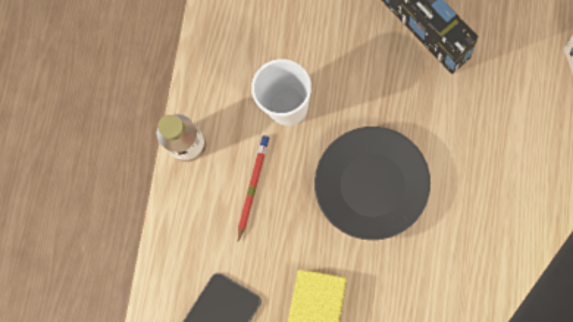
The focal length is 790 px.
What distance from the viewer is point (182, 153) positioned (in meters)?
1.056

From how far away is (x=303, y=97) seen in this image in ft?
3.603

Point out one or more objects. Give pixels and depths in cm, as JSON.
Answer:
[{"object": "plate", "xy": [372, 183], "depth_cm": 106.8}, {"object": "bottle", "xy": [181, 137], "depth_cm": 102.4}]

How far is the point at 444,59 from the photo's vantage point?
42.23 inches

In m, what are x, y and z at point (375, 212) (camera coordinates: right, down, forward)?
(0.119, 0.069, 1.059)

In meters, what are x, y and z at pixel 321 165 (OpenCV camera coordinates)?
(0.047, 0.006, 1.063)

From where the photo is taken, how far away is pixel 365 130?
106.7 centimetres

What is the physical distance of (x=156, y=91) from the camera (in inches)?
75.98

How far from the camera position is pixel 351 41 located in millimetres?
1118

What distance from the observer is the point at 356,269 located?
104.9 centimetres

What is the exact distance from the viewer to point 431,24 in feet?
3.346
